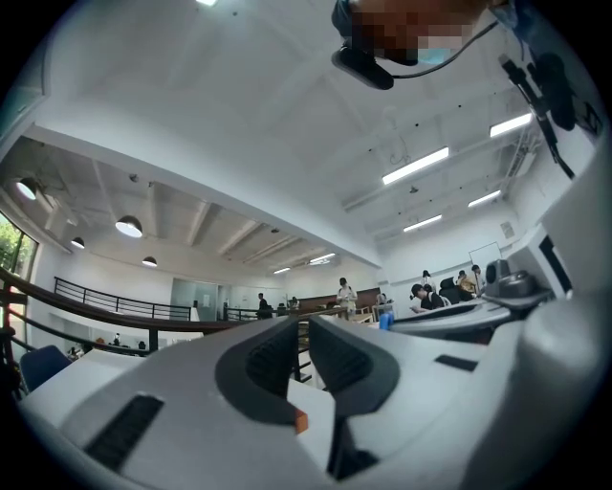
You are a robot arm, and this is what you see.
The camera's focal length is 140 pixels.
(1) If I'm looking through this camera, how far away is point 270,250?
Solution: Approximately 5941 mm.
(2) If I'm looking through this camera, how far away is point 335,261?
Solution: Approximately 6263 mm.
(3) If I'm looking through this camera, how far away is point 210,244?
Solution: Approximately 5594 mm.
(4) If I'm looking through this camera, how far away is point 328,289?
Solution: Approximately 6077 mm.
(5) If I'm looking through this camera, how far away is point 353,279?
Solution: Approximately 5853 mm.
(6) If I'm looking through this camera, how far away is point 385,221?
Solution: Approximately 4615 mm.
